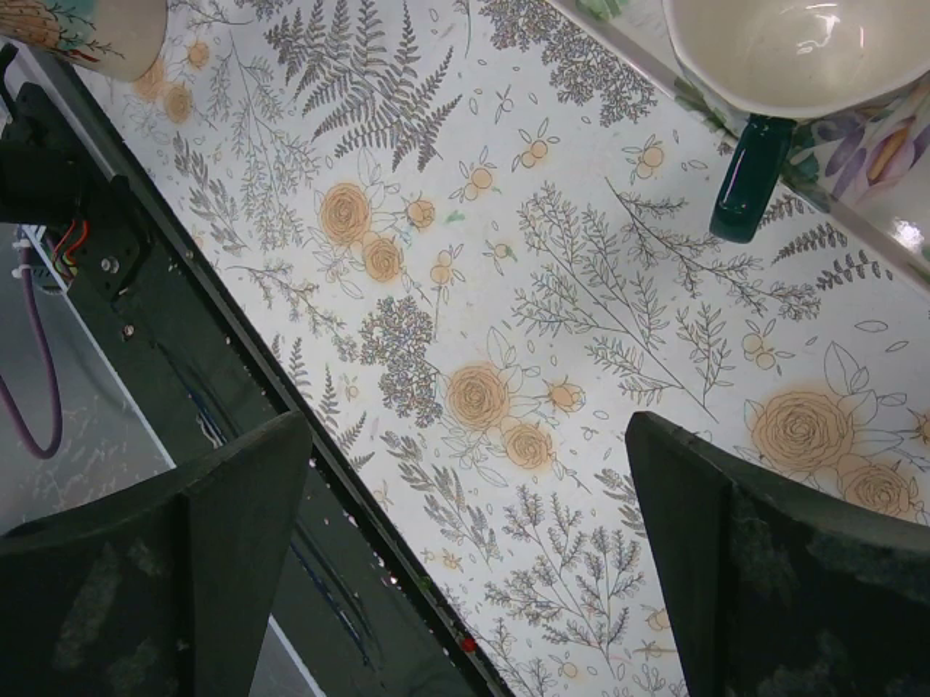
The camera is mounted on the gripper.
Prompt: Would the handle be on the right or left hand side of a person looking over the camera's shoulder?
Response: Right.

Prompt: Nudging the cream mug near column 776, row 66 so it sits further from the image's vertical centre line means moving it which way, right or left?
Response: Right.

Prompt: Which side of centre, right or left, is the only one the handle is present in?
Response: Right.

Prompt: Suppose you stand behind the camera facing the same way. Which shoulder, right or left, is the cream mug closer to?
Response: Right.

